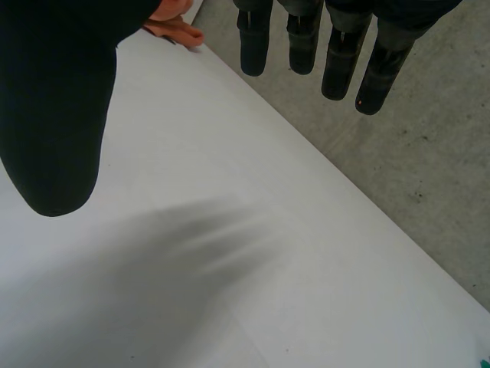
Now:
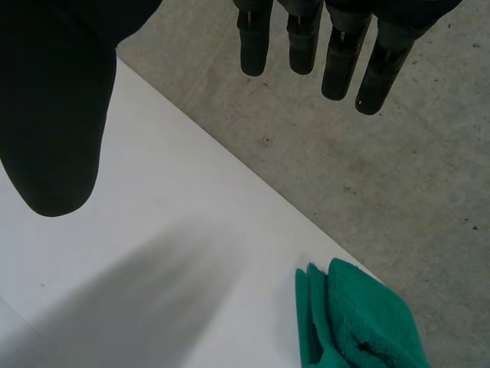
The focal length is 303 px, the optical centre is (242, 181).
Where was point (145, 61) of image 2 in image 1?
[293, 108]
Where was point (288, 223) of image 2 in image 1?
[448, 294]
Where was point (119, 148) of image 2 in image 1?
[296, 200]
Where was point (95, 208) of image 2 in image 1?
[298, 267]
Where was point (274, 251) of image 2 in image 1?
[449, 331]
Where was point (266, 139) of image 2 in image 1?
[419, 195]
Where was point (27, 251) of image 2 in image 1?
[267, 311]
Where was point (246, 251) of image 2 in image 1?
[423, 327]
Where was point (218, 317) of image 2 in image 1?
out of view
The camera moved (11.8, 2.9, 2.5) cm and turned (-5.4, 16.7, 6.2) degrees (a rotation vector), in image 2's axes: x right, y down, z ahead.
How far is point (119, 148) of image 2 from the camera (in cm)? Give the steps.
In image 1: (296, 200)
Lens distortion: small
With the camera's turn undone = (296, 200) rotated by (5.4, -16.7, -6.2) degrees = (207, 170)
Parallax in x = 207 - 119 = 88 px
Pixels from centre = 207 - 242 = -35 px
Depth = (focal length * move right - pixels from centre * move ahead) / parallax = (303 * 11.8 - (-35) * 2.5) / 88 = (3575.4 - (-87.5)) / 88 = 3662.9 / 88 = 41.6 cm
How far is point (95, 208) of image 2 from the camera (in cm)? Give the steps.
In image 1: (298, 267)
Lens distortion: small
With the camera's turn undone = (298, 267) rotated by (5.4, -16.7, -6.2) degrees = (216, 234)
Parallax in x = 216 - 95 = 121 px
Pixels from centre = 216 - 242 = -26 px
Depth = (focal length * move right - pixels from centre * move ahead) / parallax = (303 * 11.8 - (-26) * 2.5) / 121 = (3575.4 - (-65)) / 121 = 3640.4 / 121 = 30.1 cm
